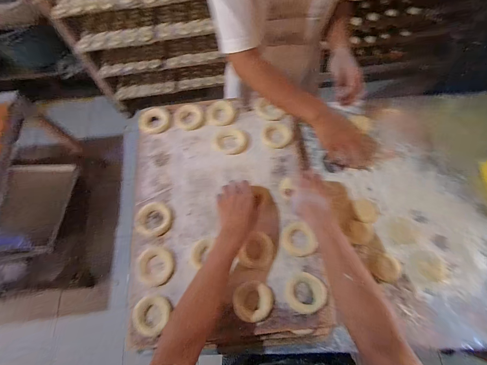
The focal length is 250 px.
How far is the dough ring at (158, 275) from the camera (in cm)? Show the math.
Edges: (156, 246), (156, 286)
Actual span ≈ 8.9 cm
Apparent span = 286 − 246 = 40 px
Depth = focal length × actual span ÷ apparent span = 250 × 8.9 ÷ 40 = 55.6 cm
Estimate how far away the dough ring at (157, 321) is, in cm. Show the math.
Edges: (151, 295), (151, 338)
Actual span ≈ 8.7 cm
Apparent span = 338 − 295 = 43 px
Depth = focal length × actual span ÷ apparent span = 250 × 8.7 ÷ 43 = 50.6 cm
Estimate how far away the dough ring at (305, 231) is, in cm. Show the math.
Edges: (281, 240), (316, 241)
Actual span ≈ 7.9 cm
Apparent span = √((316 − 281)² + (241 − 240)²) = 35 px
Depth = focal length × actual span ÷ apparent span = 250 × 7.9 ÷ 35 = 56.4 cm
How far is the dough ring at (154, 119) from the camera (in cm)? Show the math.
Edges: (138, 120), (170, 120)
Actual span ≈ 9.1 cm
Apparent span = 170 − 138 = 32 px
Depth = focal length × actual span ÷ apparent span = 250 × 9.1 ÷ 32 = 71.1 cm
